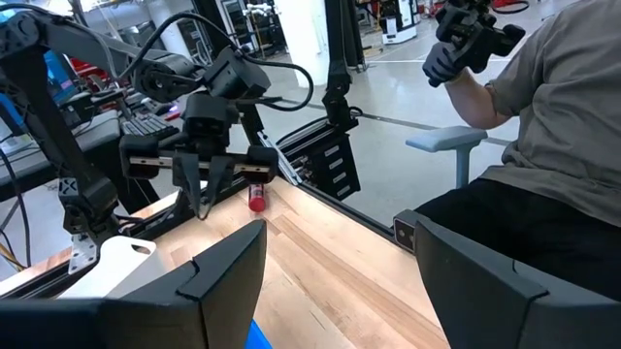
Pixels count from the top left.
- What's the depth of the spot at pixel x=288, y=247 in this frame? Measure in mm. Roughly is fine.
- 507 mm
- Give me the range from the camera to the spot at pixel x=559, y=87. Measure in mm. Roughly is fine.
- 565 mm
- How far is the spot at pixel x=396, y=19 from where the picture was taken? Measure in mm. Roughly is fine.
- 5197 mm
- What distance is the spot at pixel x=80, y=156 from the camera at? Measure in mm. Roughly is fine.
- 546 mm
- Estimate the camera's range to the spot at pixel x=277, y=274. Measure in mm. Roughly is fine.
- 463 mm
